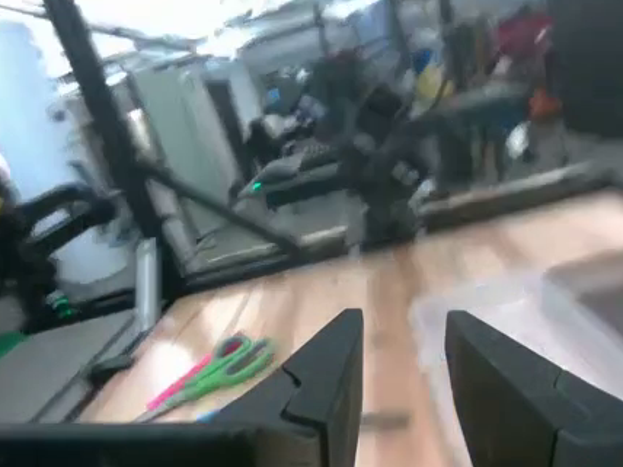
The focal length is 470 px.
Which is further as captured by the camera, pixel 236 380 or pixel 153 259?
pixel 153 259

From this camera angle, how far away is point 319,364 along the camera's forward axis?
7.6 centimetres

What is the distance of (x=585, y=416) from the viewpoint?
0.056m

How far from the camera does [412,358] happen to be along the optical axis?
425 millimetres

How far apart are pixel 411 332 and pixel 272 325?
18.5cm

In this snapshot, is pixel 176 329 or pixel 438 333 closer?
pixel 438 333

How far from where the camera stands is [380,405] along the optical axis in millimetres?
379

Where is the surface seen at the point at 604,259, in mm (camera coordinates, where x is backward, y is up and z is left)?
(-486, -28, -321)

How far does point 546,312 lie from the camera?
41.7cm

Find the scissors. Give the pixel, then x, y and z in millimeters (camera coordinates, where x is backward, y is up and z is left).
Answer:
(208,370), at (-516, -147, 108)

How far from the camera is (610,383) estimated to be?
1.019 feet

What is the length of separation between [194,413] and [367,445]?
18.7 centimetres

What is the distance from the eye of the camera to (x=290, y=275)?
73.0 centimetres

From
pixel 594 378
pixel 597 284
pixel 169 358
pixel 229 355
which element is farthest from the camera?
pixel 169 358

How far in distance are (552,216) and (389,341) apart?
349 millimetres

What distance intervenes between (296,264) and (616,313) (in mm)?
511

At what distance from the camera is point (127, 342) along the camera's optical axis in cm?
68.1

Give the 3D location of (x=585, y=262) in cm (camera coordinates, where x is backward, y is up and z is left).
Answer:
(-49.1, -3.2, -30.2)
